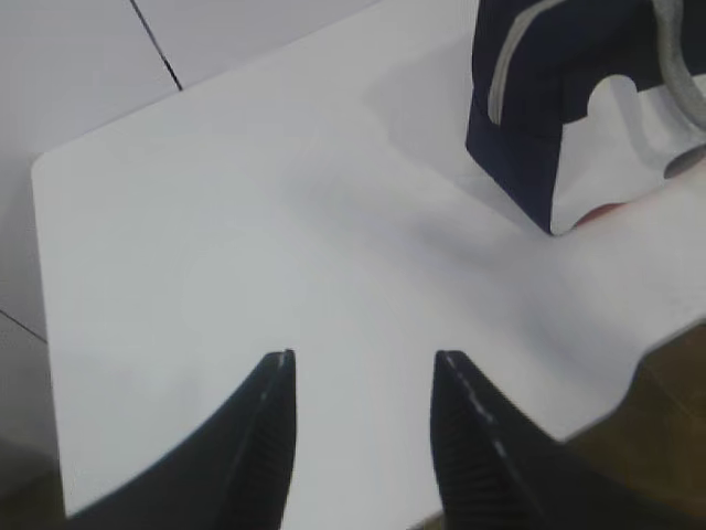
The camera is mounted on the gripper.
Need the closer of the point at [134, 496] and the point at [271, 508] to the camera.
point at [134, 496]

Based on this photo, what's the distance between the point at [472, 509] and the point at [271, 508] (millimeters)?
35

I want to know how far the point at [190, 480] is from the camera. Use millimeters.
72

